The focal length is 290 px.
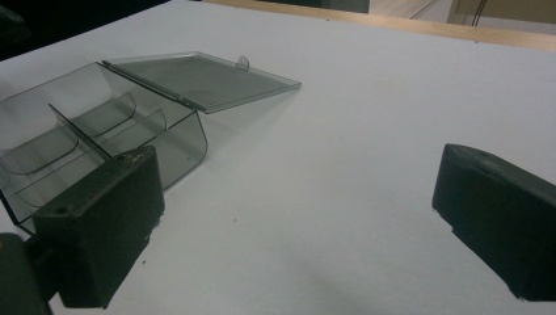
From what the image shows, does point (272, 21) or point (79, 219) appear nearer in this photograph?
point (79, 219)

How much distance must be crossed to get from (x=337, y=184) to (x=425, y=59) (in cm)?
21.3

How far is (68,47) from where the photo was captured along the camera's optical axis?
47.0cm

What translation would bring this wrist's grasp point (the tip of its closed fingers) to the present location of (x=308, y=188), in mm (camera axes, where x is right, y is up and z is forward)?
(14, -13, 90)

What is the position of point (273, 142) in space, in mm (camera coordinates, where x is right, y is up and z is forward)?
(-3, 13, 242)

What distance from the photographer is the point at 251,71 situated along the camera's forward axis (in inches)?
13.35

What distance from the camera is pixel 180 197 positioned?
0.208 meters

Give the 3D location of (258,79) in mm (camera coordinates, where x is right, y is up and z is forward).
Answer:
(-20, 89, 323)

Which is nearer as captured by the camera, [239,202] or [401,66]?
[239,202]

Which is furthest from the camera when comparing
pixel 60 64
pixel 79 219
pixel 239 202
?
pixel 60 64

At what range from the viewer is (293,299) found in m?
0.149

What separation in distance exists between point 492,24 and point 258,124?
1394mm

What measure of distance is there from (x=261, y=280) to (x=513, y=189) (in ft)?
0.421

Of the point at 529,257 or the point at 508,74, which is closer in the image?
the point at 529,257

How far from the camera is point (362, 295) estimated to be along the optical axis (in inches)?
5.78

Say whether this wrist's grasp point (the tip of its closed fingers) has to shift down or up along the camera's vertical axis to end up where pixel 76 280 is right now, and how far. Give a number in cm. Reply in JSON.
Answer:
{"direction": "down", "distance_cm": 1.7}

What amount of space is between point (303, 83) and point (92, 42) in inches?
15.59

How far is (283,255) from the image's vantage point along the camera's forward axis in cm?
16.8

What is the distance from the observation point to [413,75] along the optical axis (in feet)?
0.972

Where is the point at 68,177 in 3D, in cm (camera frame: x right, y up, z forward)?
(-17.3, -1.6, 23.5)

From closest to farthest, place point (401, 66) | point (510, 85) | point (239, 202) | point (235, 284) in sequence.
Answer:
point (235, 284) < point (239, 202) < point (510, 85) < point (401, 66)

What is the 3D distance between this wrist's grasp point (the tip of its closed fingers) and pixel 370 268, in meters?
0.081

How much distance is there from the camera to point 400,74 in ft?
0.985

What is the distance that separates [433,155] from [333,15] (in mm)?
377

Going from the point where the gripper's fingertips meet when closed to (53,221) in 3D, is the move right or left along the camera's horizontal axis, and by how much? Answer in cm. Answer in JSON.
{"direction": "left", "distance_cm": 5.2}

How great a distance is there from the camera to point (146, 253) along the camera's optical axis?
17.7 cm

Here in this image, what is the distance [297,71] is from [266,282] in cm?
24.1
